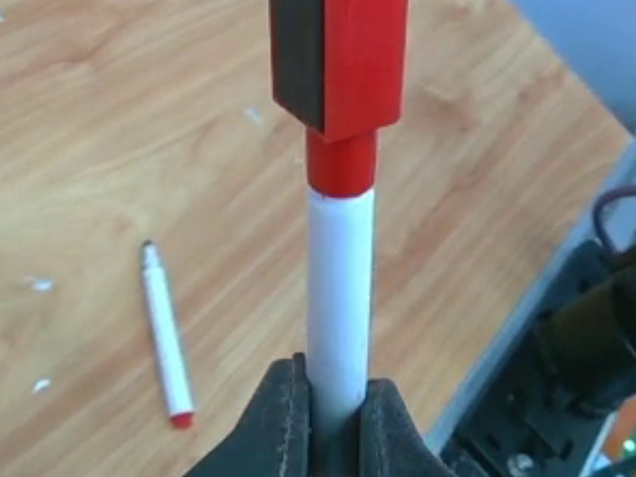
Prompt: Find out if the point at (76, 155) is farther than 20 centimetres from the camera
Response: yes

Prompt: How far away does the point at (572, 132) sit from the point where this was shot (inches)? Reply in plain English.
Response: The point at (572, 132) is at a depth of 24.2 inches.

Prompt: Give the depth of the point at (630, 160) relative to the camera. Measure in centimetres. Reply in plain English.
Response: The range from the camera to the point at (630, 160) is 64.0 centimetres.

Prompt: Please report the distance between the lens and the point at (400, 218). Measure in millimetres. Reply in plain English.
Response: The z-distance from the camera to the point at (400, 218) is 475 millimetres.

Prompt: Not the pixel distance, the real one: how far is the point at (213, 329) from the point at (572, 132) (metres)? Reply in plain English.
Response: The estimated distance from the point at (572, 132) to the point at (213, 329) is 0.353 metres.

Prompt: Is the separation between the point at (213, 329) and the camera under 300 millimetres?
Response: no

